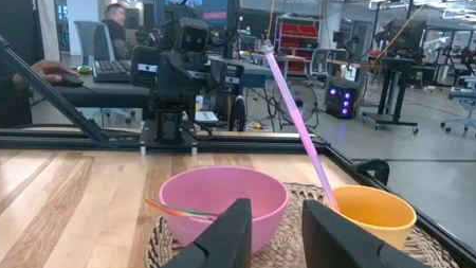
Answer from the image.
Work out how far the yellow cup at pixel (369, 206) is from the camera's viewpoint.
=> Somewhere near 35 centimetres.
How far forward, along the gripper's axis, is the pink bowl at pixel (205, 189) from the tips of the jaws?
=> Looks like 32 centimetres.
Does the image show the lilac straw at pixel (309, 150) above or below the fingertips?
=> In the image, the lilac straw at pixel (309, 150) is above the fingertips.
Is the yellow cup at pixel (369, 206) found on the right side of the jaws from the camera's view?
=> Yep
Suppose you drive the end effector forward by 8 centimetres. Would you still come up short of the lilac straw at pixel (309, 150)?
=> Yep
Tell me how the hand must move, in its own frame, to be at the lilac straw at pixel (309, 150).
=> Shift 4 centimetres right, 4 centimetres down and 18 centimetres forward.
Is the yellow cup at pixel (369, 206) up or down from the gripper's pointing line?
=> In the end effector's frame, the vertical direction toward the yellow cup at pixel (369, 206) is down.
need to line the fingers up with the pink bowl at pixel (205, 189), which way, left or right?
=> From what I can see, left.
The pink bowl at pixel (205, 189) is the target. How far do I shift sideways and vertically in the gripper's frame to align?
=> The in-plane displacement from the gripper axis to the pink bowl at pixel (205, 189) amounts to 7 centimetres left and 15 centimetres down.
